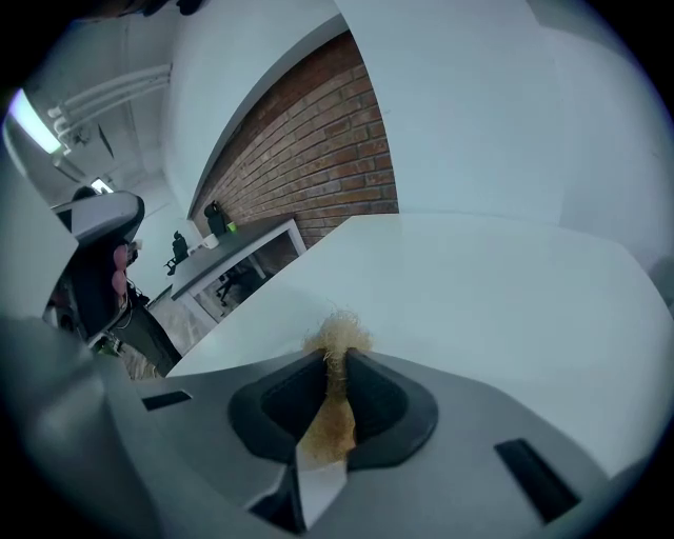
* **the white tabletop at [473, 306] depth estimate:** 5.5 in
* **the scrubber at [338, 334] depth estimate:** 4.3 in
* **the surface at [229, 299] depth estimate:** 72.1 in
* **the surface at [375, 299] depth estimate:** 7.6 in
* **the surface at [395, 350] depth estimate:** 5.3 in
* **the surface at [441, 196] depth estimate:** 12.6 in
